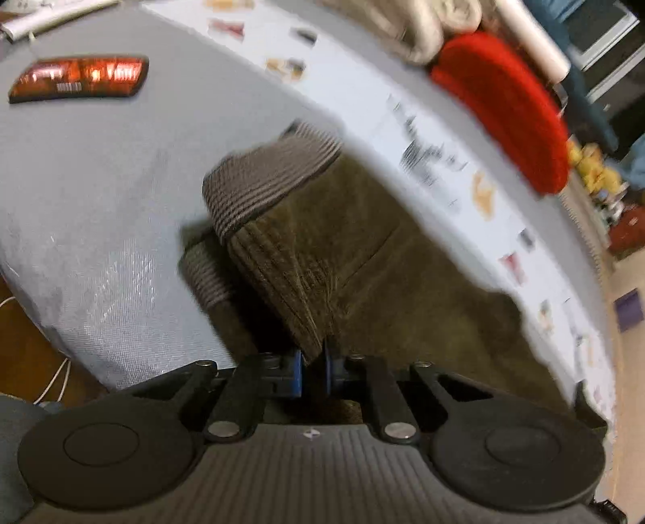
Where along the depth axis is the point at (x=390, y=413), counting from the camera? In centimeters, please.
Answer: 6.6 centimeters
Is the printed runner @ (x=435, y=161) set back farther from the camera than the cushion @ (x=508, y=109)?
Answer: nope
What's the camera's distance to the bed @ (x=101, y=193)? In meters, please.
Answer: 0.175 meters
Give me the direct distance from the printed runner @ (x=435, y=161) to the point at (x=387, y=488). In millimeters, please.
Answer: 478 millimeters
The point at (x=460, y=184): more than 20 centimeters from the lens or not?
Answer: yep
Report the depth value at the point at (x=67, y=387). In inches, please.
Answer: 4.7 inches
